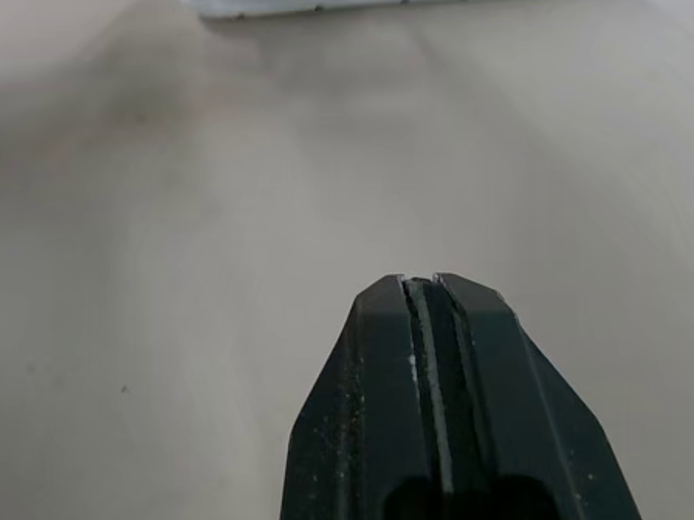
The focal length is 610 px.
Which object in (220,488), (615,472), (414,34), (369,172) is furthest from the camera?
(414,34)

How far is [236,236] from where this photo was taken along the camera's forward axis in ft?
0.80

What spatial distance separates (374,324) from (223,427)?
13.8 centimetres

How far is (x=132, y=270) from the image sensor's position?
0.791ft

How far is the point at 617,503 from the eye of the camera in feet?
0.19

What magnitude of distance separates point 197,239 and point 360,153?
0.258ft

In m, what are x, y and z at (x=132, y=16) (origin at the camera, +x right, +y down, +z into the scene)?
(-0.128, -0.145, 0.358)

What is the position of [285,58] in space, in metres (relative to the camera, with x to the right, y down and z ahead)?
(-0.032, -0.106, 0.315)

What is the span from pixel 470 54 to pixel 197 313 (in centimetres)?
18.7

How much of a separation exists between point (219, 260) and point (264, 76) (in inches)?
4.60

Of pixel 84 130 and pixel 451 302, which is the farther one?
pixel 84 130

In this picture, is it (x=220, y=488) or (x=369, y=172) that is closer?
(x=220, y=488)

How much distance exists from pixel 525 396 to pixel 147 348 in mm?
179

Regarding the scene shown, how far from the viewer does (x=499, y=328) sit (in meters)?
0.07

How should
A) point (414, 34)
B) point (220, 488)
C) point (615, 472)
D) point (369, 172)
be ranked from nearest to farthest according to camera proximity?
point (615, 472)
point (220, 488)
point (369, 172)
point (414, 34)

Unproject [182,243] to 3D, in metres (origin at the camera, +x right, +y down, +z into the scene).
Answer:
(-0.066, -0.007, 0.246)

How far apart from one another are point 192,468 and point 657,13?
31.3 centimetres

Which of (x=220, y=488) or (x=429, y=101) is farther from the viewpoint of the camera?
(x=429, y=101)

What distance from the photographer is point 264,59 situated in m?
0.32

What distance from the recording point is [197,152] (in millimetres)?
278

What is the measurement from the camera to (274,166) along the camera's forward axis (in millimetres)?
267

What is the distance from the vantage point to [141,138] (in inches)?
11.37

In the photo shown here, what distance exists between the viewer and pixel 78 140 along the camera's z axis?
0.964 feet
